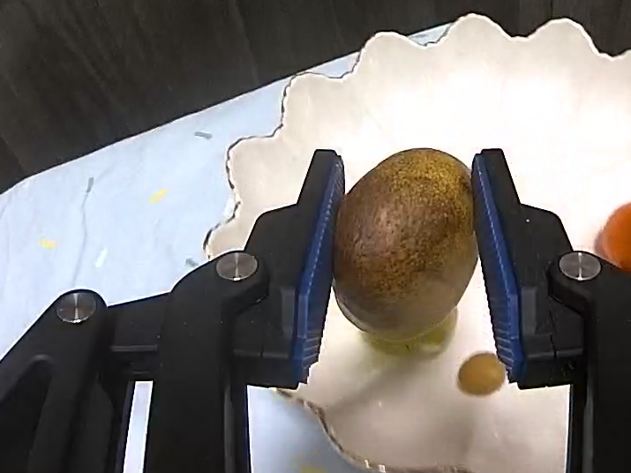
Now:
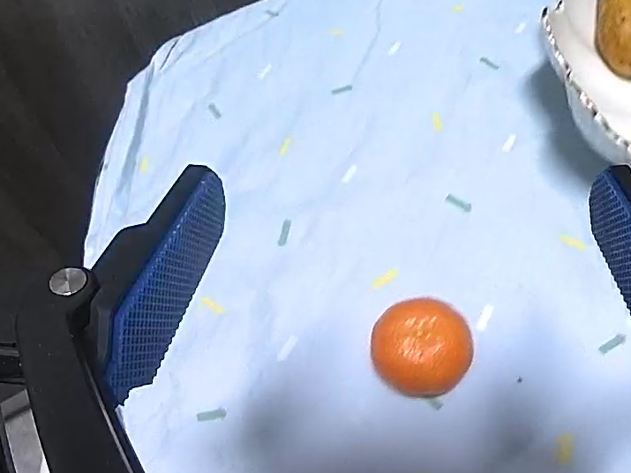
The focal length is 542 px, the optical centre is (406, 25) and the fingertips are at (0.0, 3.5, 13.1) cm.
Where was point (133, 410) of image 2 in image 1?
out of view
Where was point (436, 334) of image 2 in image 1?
out of view
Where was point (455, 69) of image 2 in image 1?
[164, 274]
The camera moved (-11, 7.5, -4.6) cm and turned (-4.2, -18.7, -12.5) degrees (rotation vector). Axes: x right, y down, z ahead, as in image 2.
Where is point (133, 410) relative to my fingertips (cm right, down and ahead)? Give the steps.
In image 1: out of view, so can't triangulate
Estimated depth ≈ 18.8 cm
Right of the camera ≈ -13.2 cm
Down from the camera ≈ 18.7 cm
From the fingertips = (right, down, depth) - fingertips = (-13.2, 18.7, 18.8) - (0.0, 3.5, 13.1) = (-13.2, 15.2, 5.7) cm
Between the fingers? no
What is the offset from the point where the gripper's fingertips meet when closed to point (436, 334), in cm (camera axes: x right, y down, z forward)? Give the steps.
In image 1: out of view, so can't triangulate
Estimated depth ≈ 19.8 cm
Right of the camera ≈ 1.2 cm
Down from the camera ≈ 12.8 cm
From the fingertips = (right, down, depth) - fingertips = (1.2, 12.8, 19.8) - (0.0, 3.5, 13.1) = (1.2, 9.3, 6.7) cm
Between the fingers? no
